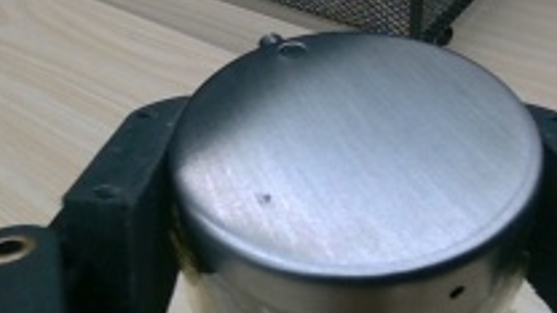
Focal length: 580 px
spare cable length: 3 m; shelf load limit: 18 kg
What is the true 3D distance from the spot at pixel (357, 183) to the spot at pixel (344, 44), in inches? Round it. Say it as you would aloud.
one inch
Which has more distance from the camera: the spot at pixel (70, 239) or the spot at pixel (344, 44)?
the spot at pixel (344, 44)
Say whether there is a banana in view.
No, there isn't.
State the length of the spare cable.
3 m
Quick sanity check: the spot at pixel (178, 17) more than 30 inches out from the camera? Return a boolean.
false
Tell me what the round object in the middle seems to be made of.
Brushed metal
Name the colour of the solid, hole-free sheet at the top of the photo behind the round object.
It isn't a solid sheet but a mesh full of holes, and it's black.
